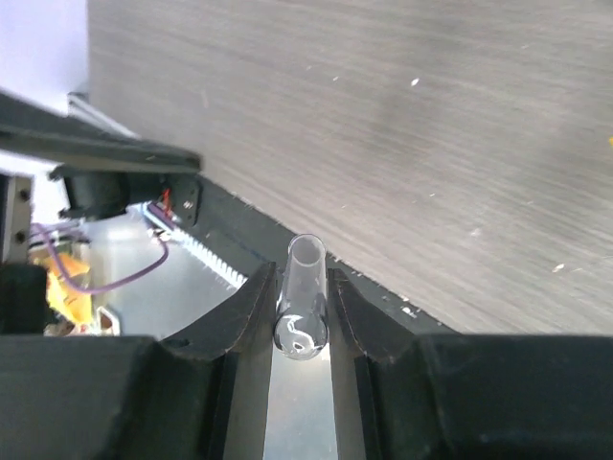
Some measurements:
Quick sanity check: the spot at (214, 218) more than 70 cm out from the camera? no
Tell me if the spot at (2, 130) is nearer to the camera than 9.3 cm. no
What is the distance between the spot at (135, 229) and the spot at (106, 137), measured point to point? ~57.3 cm
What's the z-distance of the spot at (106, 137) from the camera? ~15.0 cm
